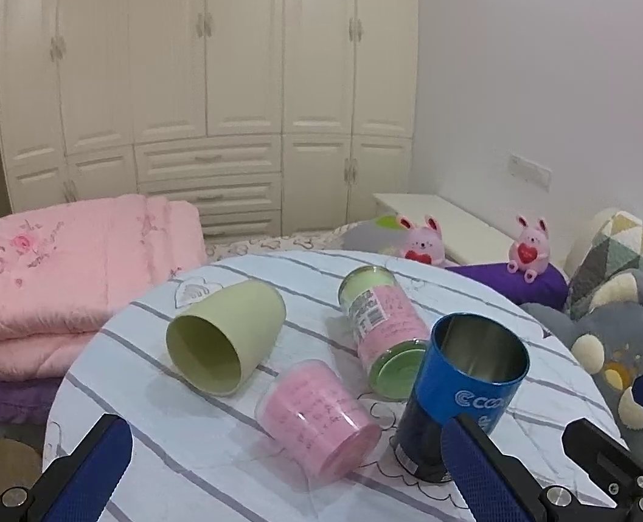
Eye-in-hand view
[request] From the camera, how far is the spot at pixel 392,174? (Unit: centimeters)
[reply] 218.3
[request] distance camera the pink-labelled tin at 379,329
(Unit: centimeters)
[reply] 30.0
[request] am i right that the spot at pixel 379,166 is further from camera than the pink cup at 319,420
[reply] Yes
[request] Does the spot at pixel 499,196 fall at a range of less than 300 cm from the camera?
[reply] Yes
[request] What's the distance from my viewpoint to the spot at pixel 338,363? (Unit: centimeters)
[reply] 33.7
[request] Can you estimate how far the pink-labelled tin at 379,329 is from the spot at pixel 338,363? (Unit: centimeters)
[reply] 6.2
